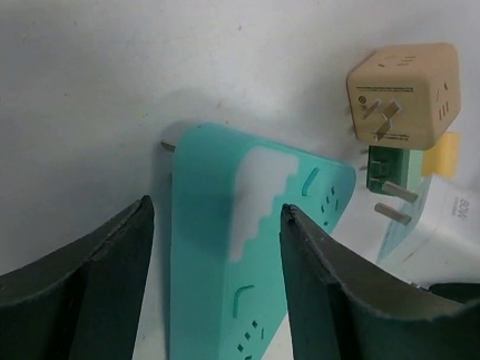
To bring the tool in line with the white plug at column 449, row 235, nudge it right.
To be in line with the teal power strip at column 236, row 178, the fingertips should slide 0.007 meters to the right.
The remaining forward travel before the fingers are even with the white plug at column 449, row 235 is 0.009 meters.
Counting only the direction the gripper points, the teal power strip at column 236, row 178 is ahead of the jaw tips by 0.017 meters.
